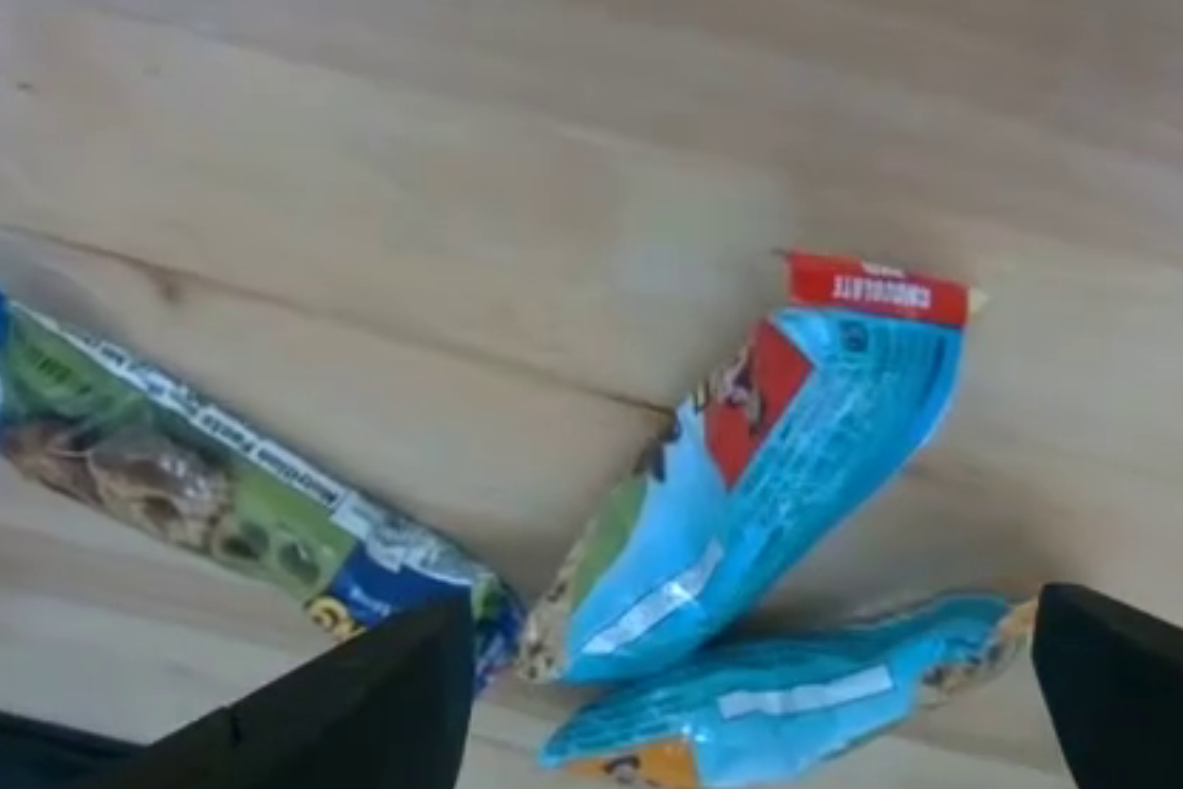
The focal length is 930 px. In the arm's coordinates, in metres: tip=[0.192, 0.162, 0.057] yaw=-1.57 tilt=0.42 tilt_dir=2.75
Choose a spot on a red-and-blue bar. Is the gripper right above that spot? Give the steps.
Red-and-blue bar: at (767, 483)
Where the gripper would land: (813, 411)
Offset right in the image ≈ -0.006 m
Offset up in the image ≈ -0.015 m
Image right, in the arm's axes = (cos(yaw), sin(yaw)) = (cos(-1.57), sin(-1.57)) = (0.001, -1.000)
Image up, in the arm's axes = (-sin(yaw), cos(yaw)) = (1.000, 0.001)
Move = offset right * image right + offset up * image up = -0.006 * (0.001, -1.000) + (-0.015) * (1.000, 0.001) = (-0.015, 0.006) m
New position = tip + move = (0.192, 0.162) + (-0.015, 0.006) = (0.177, 0.168) m
Distance to move = sqrt((-0.015)^2 + 0.006^2) = 0.016 m
Lined up (within 0.02 m)? 0.016 < 0.02, so yes
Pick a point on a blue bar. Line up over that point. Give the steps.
Blue bar: at (781, 693)
Where the gripper would land: (813, 411)
Offset right in the image ≈ 0.001 m
Offset up in the image ≈ -0.072 m
Image right, in the arm's axes = (cos(yaw), sin(yaw)) = (cos(-1.57), sin(-1.57)) = (0.001, -1.000)
Image up, in the arm's axes = (-sin(yaw), cos(yaw)) = (1.000, 0.001)
Move = offset right * image right + offset up * image up = 0.001 * (0.001, -1.000) + (-0.072) * (1.000, 0.001) = (-0.072, -0.001) m
New position = tip + move = (0.192, 0.162) + (-0.072, -0.001) = (0.120, 0.161) m
Distance to move = sqrt((-0.072)^2 + (-0.001)^2) = 0.072 m
Lined up before moving (within 0.02 m)? 0.072 >= 0.02, so no
